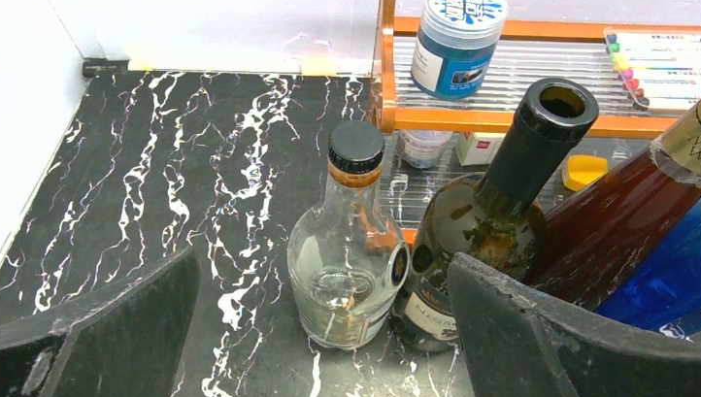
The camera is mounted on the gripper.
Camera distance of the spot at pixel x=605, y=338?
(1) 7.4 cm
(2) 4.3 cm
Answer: (1) 7.4 cm
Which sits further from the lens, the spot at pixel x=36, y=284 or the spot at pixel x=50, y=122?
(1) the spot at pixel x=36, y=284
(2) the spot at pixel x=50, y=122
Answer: (2) the spot at pixel x=50, y=122
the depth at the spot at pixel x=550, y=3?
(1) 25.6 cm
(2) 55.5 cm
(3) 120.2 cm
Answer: (2) 55.5 cm
